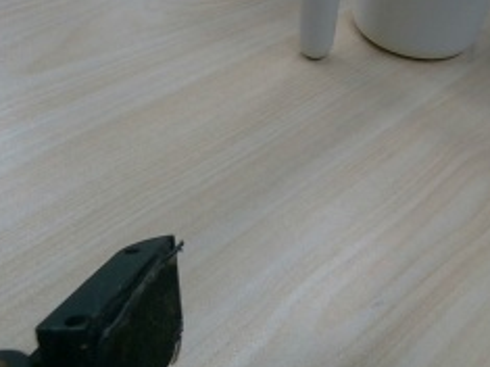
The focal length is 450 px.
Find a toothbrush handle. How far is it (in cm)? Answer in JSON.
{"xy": [320, 19], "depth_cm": 20.9}
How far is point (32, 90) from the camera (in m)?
0.193
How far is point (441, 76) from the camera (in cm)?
22.9
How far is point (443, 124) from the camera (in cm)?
20.5
